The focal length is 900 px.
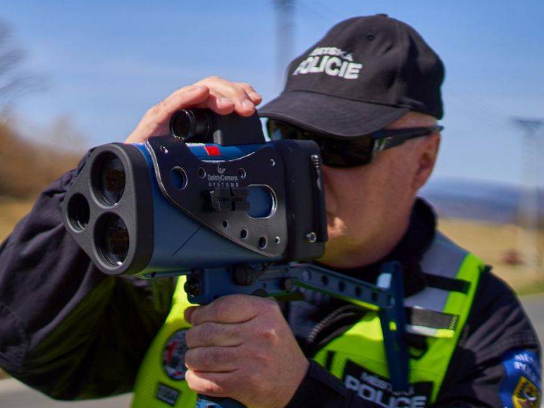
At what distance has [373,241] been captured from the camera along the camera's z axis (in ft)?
6.09

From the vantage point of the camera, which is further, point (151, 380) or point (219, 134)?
point (151, 380)

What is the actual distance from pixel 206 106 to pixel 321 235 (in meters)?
0.28

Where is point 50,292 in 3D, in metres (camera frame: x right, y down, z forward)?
(-0.41, 0.16, 1.64)

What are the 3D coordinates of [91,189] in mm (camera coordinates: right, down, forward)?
(-259, -20, 1280)

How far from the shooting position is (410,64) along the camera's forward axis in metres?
1.82

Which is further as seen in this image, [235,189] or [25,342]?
[25,342]

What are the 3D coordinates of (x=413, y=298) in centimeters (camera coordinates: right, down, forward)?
(28, 18, 178)

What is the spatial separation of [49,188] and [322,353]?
0.61 m

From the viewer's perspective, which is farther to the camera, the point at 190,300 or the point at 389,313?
the point at 389,313

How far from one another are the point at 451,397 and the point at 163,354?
55 cm

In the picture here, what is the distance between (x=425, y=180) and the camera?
77.6 inches

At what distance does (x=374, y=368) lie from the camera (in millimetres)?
1713

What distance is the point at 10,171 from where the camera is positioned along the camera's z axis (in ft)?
62.3

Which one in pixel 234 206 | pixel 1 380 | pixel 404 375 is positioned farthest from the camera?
pixel 1 380

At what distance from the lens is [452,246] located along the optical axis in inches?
76.1

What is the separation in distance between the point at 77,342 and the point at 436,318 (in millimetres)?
699

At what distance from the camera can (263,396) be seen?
1.32 m

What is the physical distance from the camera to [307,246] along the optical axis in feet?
4.63

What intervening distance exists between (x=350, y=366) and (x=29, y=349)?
2.01 feet

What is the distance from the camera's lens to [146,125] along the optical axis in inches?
60.0

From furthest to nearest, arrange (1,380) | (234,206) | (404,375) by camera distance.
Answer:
(1,380)
(404,375)
(234,206)

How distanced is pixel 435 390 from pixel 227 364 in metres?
0.55
